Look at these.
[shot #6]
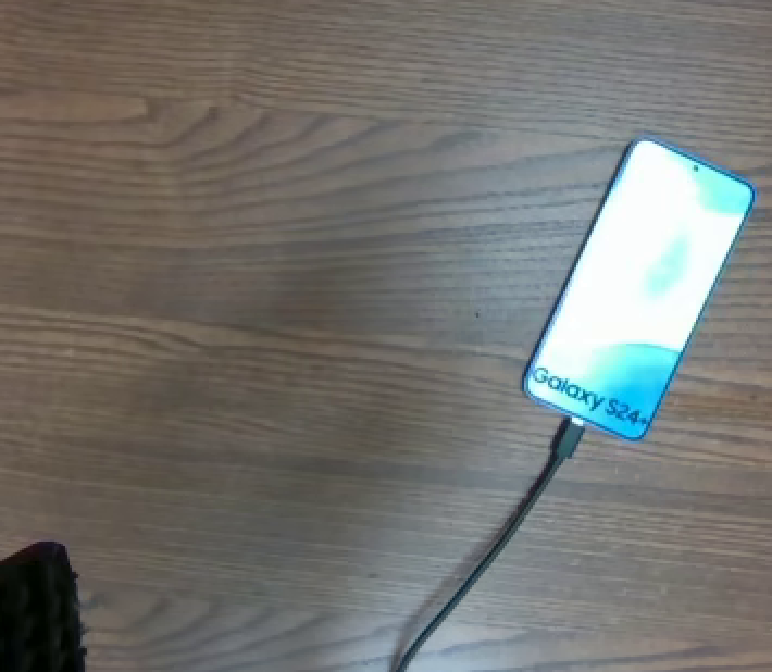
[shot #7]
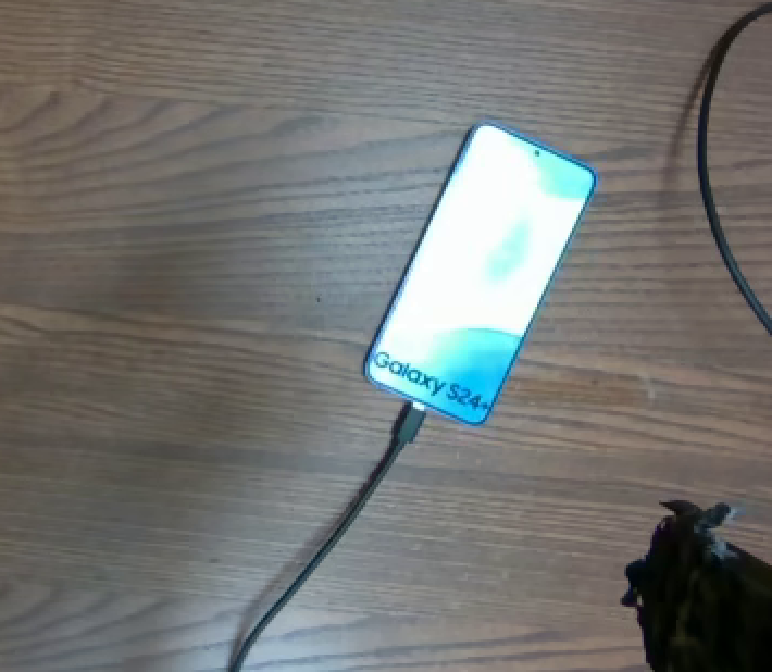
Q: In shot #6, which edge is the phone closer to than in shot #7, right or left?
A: Right
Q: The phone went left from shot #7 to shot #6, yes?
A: No
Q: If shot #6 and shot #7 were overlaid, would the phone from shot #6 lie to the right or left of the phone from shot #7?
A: Right
